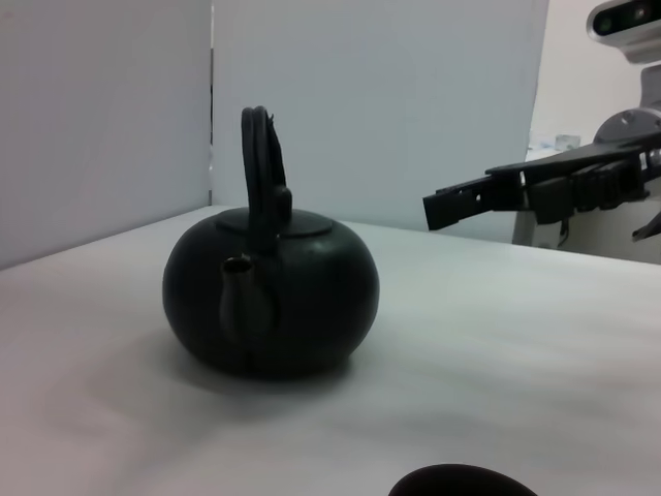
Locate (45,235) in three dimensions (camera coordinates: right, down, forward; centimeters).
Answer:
(-25.2, -1.4, 57.7)

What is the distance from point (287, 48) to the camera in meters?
0.77

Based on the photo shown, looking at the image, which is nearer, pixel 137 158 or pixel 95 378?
pixel 95 378

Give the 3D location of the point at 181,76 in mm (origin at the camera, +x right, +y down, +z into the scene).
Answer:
(-166, -203, 739)

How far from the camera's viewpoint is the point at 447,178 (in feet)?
2.45

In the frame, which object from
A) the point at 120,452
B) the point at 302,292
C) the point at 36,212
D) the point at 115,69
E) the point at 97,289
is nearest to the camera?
the point at 120,452

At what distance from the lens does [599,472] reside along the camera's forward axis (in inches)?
11.84

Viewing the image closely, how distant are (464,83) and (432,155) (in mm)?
88

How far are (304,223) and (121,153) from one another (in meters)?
0.36

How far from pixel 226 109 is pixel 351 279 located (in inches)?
20.07

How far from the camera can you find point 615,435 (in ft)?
1.10

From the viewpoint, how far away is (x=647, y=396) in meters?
0.38

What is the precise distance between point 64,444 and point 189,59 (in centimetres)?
55.5

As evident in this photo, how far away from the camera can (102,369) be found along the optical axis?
0.37 meters

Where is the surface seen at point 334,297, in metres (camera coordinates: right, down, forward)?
(0.006, 0.026, 0.348)

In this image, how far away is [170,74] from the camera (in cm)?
71.9

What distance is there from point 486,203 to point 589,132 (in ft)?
7.15

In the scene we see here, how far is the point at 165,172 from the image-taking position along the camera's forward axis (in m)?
0.74

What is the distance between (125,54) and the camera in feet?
2.11

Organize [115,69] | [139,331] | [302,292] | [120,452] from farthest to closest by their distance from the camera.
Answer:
[115,69], [139,331], [302,292], [120,452]

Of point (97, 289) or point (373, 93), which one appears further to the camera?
point (373, 93)

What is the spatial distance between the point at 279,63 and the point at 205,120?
118mm
